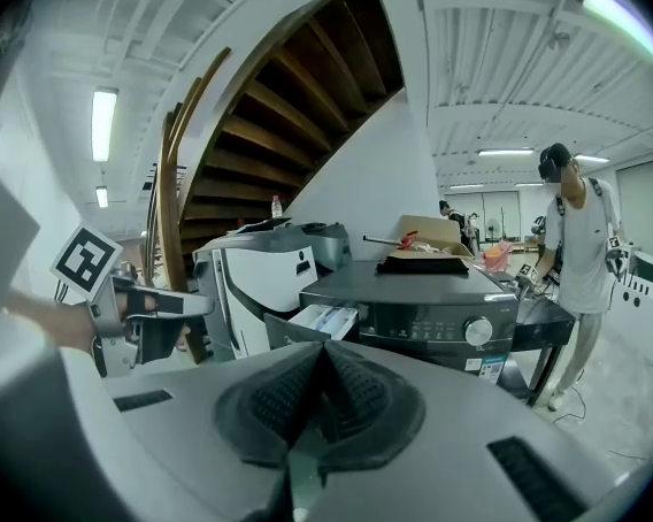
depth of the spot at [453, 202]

Roughly 4.69 m.

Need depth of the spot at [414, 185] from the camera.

Close to 1.60 m.

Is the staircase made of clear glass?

No, it looks like brown wood.

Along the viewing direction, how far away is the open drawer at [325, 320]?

The open drawer at [325, 320] sits about 0.47 m away.

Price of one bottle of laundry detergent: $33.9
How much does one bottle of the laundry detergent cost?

One bottle of the laundry detergent costs $33.9.

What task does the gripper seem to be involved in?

Likely operating a washing machine's detergent drawer

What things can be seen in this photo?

There is a washing machine with an open drawer, a wooden staircase, a cardboard box, a bottle, a black-and-white square marker, and a person in a light shirt.

